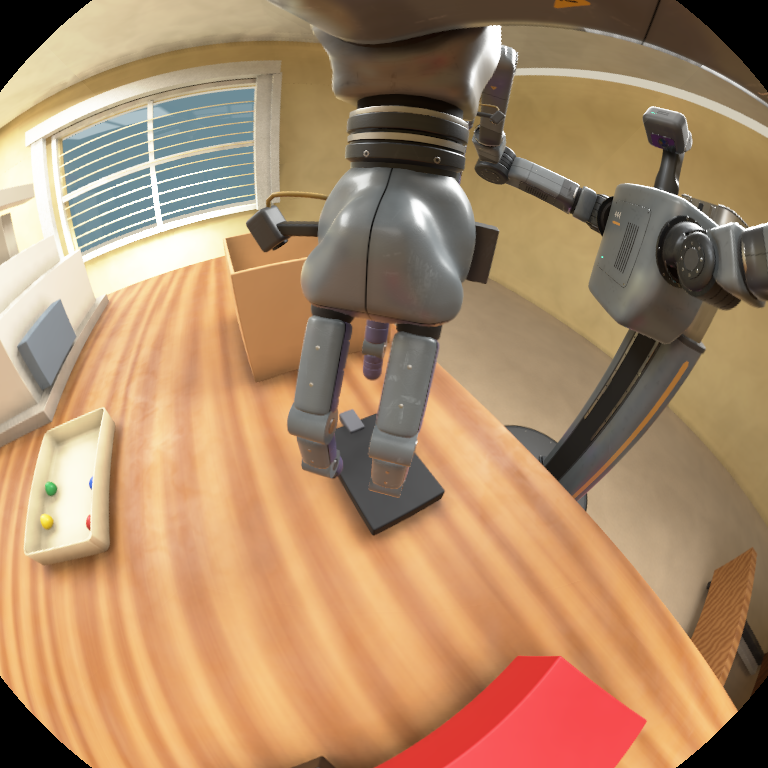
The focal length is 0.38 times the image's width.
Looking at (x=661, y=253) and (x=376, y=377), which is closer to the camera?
(x=376, y=377)

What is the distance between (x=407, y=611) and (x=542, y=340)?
2.618 metres

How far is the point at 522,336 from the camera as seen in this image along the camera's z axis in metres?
2.331

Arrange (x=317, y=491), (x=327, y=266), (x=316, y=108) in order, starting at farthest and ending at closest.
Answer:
(x=316, y=108), (x=317, y=491), (x=327, y=266)

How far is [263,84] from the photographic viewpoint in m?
1.409

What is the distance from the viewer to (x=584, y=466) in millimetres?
738

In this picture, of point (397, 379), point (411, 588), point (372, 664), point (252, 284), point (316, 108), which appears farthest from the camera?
point (316, 108)

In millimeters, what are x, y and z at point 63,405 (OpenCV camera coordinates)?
(-577, 39, 291)

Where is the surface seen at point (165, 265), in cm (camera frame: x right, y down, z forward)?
(-218.4, -118.4, 216.2)

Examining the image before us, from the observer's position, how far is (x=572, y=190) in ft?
1.798

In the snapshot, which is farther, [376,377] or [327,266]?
[376,377]

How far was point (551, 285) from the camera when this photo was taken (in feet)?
8.671

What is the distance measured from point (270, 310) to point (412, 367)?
0.855 ft

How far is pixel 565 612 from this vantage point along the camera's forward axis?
0.576 feet

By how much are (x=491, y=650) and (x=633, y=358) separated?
0.780m

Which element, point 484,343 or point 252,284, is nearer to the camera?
point 252,284

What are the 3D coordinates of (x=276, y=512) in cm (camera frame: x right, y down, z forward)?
(-10.3, 12.4, 24.8)

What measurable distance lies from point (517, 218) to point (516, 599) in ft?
11.506

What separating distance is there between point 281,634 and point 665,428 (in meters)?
2.805

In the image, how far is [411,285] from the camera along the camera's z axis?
10.7 centimetres

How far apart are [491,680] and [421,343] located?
27.1cm

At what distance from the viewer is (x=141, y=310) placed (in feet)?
1.753

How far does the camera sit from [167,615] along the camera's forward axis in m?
0.147
